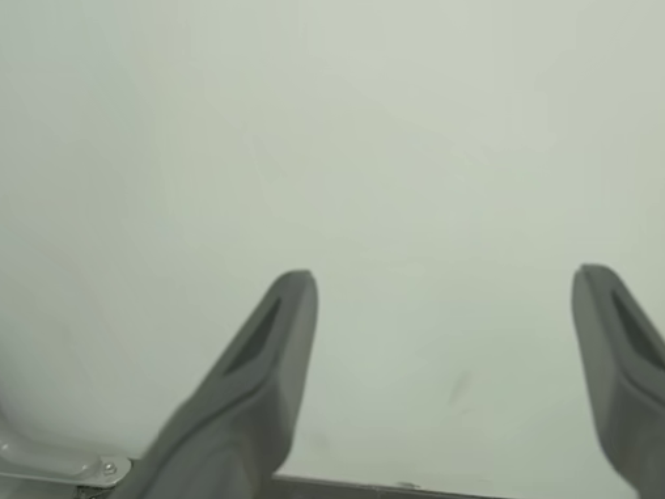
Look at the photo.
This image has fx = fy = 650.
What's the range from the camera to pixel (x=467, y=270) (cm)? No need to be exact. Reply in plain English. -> Pixel (x=467, y=270) has a depth from the camera of 59 cm.
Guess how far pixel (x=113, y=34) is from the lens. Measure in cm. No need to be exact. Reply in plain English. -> From where the picture was taken, pixel (x=113, y=34) is about 61 cm away.
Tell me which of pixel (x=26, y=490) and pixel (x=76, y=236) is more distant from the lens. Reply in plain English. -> Of the pair pixel (x=26, y=490) and pixel (x=76, y=236), the one farther out is pixel (x=26, y=490).
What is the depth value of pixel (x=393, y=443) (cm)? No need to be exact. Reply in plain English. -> The camera is separated from pixel (x=393, y=443) by 71 cm.
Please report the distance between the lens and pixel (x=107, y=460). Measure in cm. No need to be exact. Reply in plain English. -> The camera sees pixel (x=107, y=460) at a depth of 84 cm.
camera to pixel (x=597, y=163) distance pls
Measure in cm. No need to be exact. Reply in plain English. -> From the viewpoint of this photo, pixel (x=597, y=163) is 50 cm away.
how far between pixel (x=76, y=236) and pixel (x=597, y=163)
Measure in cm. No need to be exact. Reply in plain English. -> The segment joining pixel (x=76, y=236) and pixel (x=597, y=163) has a length of 54 cm.
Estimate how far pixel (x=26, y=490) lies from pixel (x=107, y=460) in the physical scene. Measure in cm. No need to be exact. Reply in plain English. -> Straight-line distance, pixel (x=107, y=460) to pixel (x=26, y=490): 17 cm.
